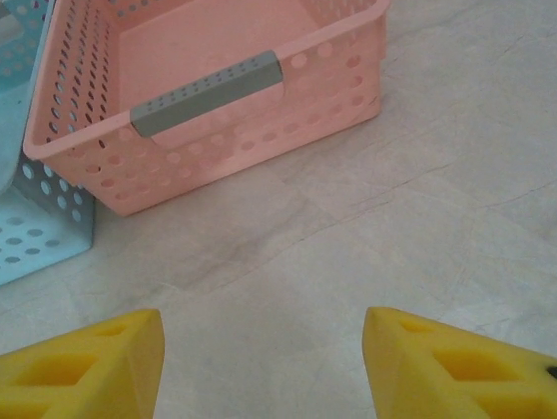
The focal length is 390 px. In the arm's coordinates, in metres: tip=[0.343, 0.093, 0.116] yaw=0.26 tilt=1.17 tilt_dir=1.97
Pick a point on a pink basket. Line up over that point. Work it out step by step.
Pink basket: pixel (195, 66)
Going straight down, the gripper lands at: (333, 406)
Gap right in the image ≈ -0.089 m
Gap up in the image ≈ 0.272 m
Image right, in the arm's axes = (cos(yaw), sin(yaw)) = (cos(0.26), sin(0.26)) = (0.966, 0.257)
Image up, in the arm's axes = (-sin(yaw), cos(yaw)) = (-0.257, 0.966)
Move = gap right × image right + gap up × image up = -0.089 × (0.966, 0.257) + 0.272 × (-0.257, 0.966) = (-0.156, 0.240) m
Goal = tip + move = (0.343, 0.093) + (-0.156, 0.240) = (0.187, 0.333) m
Length of the move = √((-0.156)² + 0.240²) = 0.286 m
Lined up to begin with (within 0.02 m)? 0.286 ≥ 0.02, so no
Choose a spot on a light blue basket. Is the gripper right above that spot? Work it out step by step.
Light blue basket: pixel (13, 219)
Going straight down, the gripper lands at: (333, 406)
Gap right in the image ≈ -0.159 m
Gap up in the image ≈ 0.090 m
Image right, in the arm's axes = (cos(yaw), sin(yaw)) = (cos(0.26), sin(0.26)) = (0.966, 0.257)
Image up, in the arm's axes = (-sin(yaw), cos(yaw)) = (-0.257, 0.966)
Move = gap right × image right + gap up × image up = -0.159 × (0.966, 0.257) + 0.090 × (-0.257, 0.966) = (-0.177, 0.046) m
Goal = tip + move = (0.343, 0.093) + (-0.177, 0.046) = (0.166, 0.139) m
Length of the move = √((-0.177)² + 0.046²) = 0.183 m
Lined up (within 0.02 m)? 0.183 ≥ 0.02, so no
